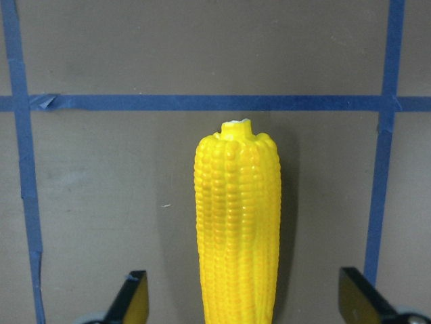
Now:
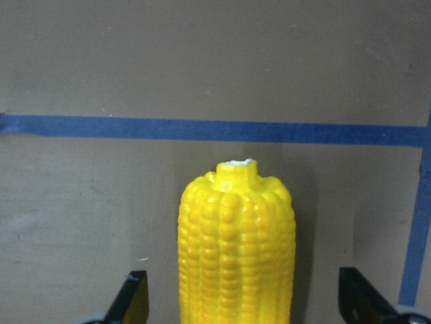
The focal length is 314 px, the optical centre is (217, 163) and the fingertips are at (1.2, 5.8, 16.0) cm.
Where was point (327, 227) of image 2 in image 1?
[308, 176]
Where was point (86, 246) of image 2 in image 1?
[122, 196]
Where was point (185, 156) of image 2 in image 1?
[197, 123]
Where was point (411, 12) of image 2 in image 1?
[364, 8]
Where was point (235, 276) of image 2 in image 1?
[237, 199]
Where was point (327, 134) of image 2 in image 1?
[305, 103]
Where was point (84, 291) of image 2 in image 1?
[120, 233]
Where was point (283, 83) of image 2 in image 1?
[269, 65]
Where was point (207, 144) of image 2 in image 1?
[213, 113]
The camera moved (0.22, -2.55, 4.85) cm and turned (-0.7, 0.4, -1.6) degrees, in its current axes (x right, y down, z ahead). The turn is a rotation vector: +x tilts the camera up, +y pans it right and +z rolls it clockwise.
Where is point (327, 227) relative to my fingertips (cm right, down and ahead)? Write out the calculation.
Match in image 1: (308, 176)
Lens distortion: small
Corrected for the turn = (308, 176) rotated by (0.7, -0.4, 1.6) degrees = (305, 175)
Shift in y = 175 - 227 = -52 px
Pixels from centre = 175 - 163 = 12 px
Depth = (focal length × move down - pixels from centre × move ahead) / shift = (314 × (-2.55) - 12 × 4.85) / (-52) = (-800.7 - 58.2) / (-52) = -858.9 / (-52) = 16.5 cm
Right of the camera = (x - centre x) × depth / focal length = (327 - 217) × 16.5 / 314 = 5.8 cm
Down from the camera = (y - centre y) × depth / focal length = (227 - 163) × 16.5 / 314 = 3.4 cm
Offset = (right, down, depth) - fingertips = (5.8, 3.4, 16.5) - (1.2, 5.8, 16.0) = (4.6, -2.4, 0.5) cm
Would the fingertips close on that exact spot? no
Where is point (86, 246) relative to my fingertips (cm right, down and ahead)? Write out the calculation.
Match in image 1: (122, 196)
Lens distortion: small
Corrected for the turn = (122, 196) rotated by (0.7, -0.4, 1.6) degrees = (119, 189)
Shift in y = 189 - 246 = -57 px
Pixels from centre = 189 - 163 = 26 px
Depth = (focal length × move down - pixels from centre × move ahead) / shift = (314 × (-2.55) - 26 × 4.85) / (-57) = (-800.7 - 126.1) / (-57) = -926.8 / (-57) = 16.3 cm
Right of the camera = (x - centre x) × depth / focal length = (86 - 217) × 16.3 / 314 = -6.8 cm
Down from the camera = (y - centre y) × depth / focal length = (246 - 163) × 16.3 / 314 = 4.3 cm
Offset = (right, down, depth) - fingertips = (-6.8, 4.3, 16.3) - (1.2, 5.8, 16.0) = (-8.0, -1.5, 0.3) cm
Would the fingertips close on that exact spot? no
